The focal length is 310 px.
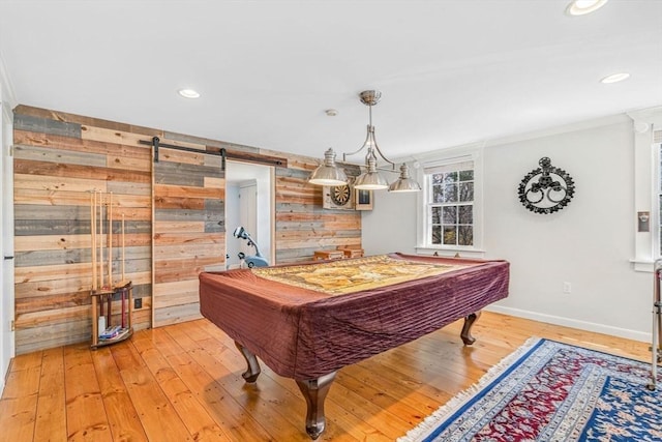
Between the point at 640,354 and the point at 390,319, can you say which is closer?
the point at 390,319

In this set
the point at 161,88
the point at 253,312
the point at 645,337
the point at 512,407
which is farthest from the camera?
the point at 645,337

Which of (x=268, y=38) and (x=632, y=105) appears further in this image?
(x=632, y=105)

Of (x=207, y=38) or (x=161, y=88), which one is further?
(x=161, y=88)

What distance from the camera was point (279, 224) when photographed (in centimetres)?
473

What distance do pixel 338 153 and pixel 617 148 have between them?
3278mm

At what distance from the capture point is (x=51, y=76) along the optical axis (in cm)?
232

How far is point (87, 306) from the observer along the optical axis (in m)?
3.20

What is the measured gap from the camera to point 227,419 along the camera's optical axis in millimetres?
1930

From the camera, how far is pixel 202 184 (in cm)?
397

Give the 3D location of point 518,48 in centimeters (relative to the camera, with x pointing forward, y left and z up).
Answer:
(197, -118, 108)

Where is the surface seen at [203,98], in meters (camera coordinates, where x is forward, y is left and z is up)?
(2.75, 1.12, 1.07)

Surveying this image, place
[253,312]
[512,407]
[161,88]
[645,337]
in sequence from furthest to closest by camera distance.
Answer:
[645,337], [161,88], [512,407], [253,312]

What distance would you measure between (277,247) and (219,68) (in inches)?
113

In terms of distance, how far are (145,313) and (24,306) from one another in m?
1.01

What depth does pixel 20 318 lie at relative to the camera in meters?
2.88

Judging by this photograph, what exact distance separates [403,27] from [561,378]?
2.72 metres

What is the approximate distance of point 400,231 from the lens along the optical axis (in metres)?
5.26

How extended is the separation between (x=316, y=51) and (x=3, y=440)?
9.43 ft

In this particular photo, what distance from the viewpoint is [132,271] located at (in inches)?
137

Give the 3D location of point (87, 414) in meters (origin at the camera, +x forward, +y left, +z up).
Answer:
(1.98, 1.53, -1.22)

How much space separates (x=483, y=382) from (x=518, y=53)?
2303mm

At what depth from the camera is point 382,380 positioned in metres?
2.41
